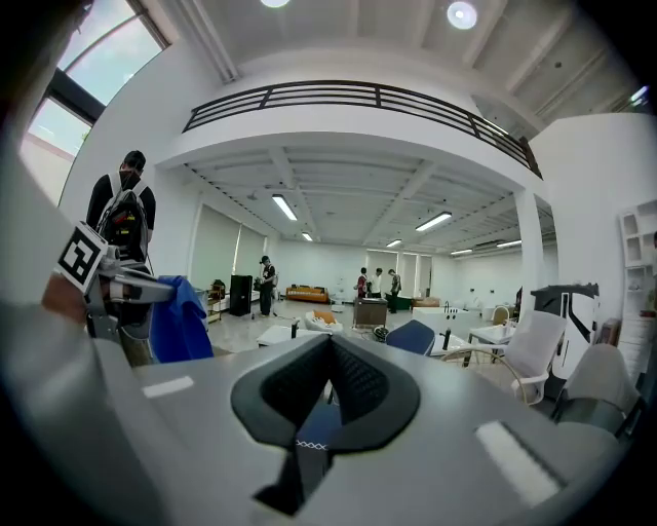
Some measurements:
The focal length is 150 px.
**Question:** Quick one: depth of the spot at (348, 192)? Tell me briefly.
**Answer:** Measured from the camera, the spot at (348, 192) is 2.596 m away.

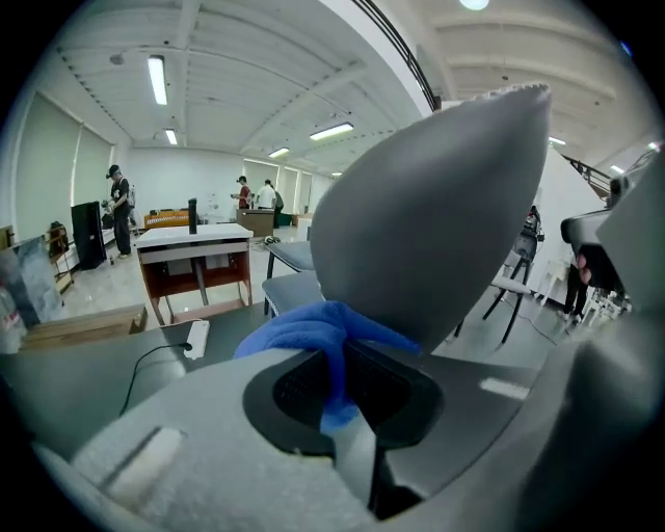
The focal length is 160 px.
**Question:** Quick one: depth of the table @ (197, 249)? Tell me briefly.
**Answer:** Measured from the camera, the table @ (197, 249) is 0.637 m away.

